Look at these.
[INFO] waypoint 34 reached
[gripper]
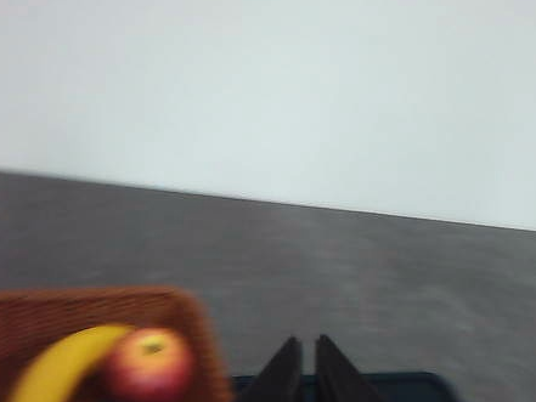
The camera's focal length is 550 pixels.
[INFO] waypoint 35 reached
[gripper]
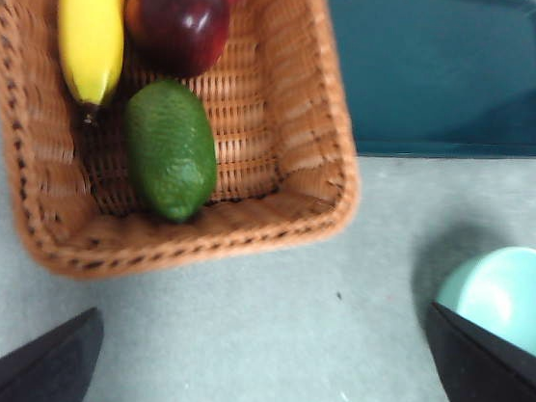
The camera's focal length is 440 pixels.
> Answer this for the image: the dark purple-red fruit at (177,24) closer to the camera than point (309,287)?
yes
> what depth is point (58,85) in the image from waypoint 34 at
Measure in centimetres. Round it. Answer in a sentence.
In camera coordinates, point (58,85) in the image from waypoint 34 has a depth of 70 centimeters.
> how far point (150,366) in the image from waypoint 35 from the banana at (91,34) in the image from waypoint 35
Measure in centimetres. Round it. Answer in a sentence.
A string stretched from point (150,366) in the image from waypoint 35 to the banana at (91,34) in the image from waypoint 35 would measure 21 centimeters.
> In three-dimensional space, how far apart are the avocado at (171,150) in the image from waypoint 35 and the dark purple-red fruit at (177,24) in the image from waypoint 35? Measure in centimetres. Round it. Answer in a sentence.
The avocado at (171,150) in the image from waypoint 35 and the dark purple-red fruit at (177,24) in the image from waypoint 35 are 7 centimeters apart.
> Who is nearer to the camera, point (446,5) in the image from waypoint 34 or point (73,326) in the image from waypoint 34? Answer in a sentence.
Between point (446,5) in the image from waypoint 34 and point (73,326) in the image from waypoint 34, the lens is nearest to point (73,326) in the image from waypoint 34.
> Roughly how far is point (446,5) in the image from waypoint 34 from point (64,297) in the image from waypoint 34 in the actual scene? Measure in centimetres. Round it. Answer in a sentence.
The distance from point (446,5) in the image from waypoint 34 to point (64,297) in the image from waypoint 34 is 62 centimeters.
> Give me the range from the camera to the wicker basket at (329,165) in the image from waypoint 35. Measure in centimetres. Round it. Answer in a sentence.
The range from the camera to the wicker basket at (329,165) in the image from waypoint 35 is 29 centimeters.
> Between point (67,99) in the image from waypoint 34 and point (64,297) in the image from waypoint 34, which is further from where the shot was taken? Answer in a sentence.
Comparing point (64,297) in the image from waypoint 34 with point (67,99) in the image from waypoint 34, the object at greater depth is point (67,99) in the image from waypoint 34.
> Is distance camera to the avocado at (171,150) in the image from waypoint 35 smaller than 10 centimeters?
no
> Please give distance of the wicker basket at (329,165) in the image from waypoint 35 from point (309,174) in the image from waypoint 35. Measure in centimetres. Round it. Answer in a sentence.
The direct distance between the wicker basket at (329,165) in the image from waypoint 35 and point (309,174) in the image from waypoint 35 works out to 2 centimeters.
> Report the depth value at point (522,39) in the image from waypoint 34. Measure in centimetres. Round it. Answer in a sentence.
The distance between the camera and point (522,39) in the image from waypoint 34 comes out to 83 centimeters.
